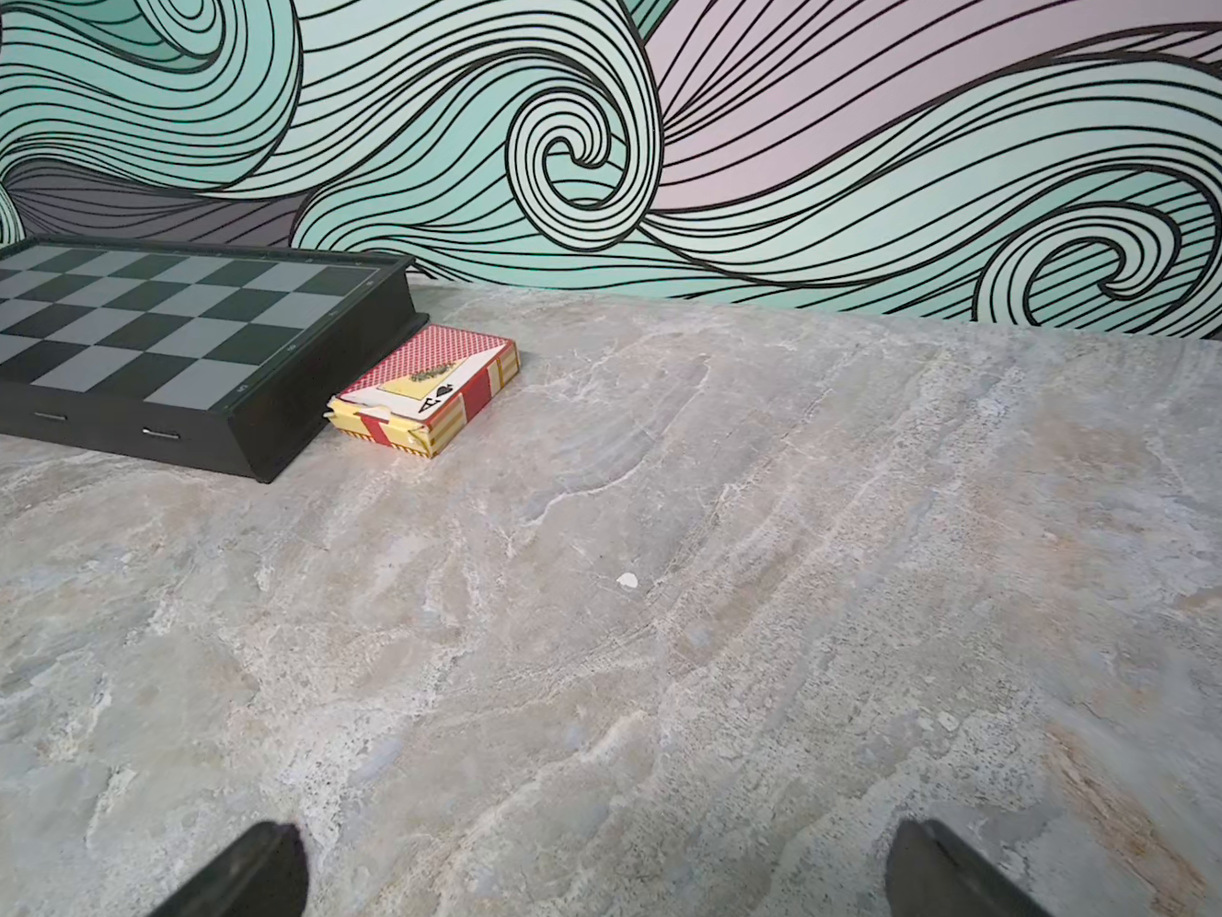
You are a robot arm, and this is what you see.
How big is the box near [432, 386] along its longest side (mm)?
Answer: about 97 mm
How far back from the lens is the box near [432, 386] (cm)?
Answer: about 33.7 cm
